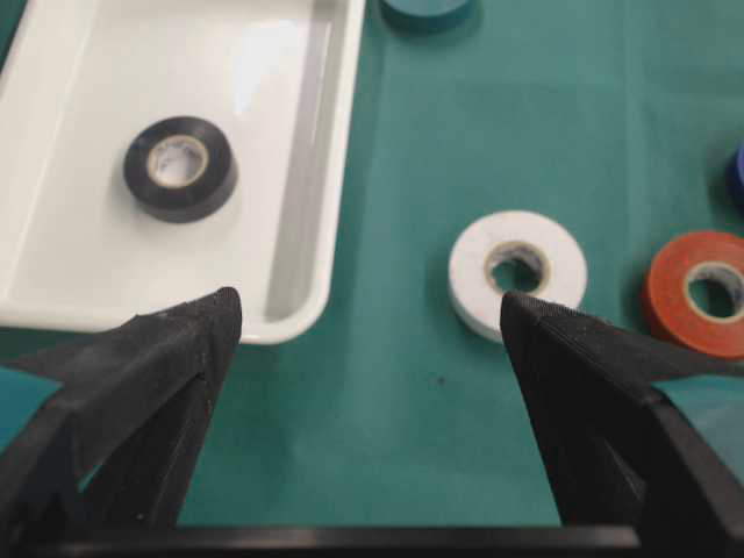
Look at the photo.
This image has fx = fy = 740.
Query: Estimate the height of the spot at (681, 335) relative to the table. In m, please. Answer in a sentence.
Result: Its height is 0.018 m.
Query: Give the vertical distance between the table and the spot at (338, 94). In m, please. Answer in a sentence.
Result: It's 0.042 m up.
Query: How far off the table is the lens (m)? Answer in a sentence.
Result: The camera is at 0.409 m.
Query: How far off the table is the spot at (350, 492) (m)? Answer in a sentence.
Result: It's 0.000 m up.
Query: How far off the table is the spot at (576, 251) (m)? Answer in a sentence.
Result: Its height is 0.019 m.
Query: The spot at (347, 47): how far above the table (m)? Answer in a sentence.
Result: It's 0.042 m up.
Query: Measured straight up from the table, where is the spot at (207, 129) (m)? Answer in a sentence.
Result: Its height is 0.024 m.
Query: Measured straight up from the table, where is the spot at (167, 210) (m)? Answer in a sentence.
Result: Its height is 0.021 m.
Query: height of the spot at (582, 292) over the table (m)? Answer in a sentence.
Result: It's 0.019 m up.
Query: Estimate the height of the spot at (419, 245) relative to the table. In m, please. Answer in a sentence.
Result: Its height is 0.000 m.
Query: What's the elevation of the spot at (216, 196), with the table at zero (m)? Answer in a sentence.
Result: Its height is 0.017 m.
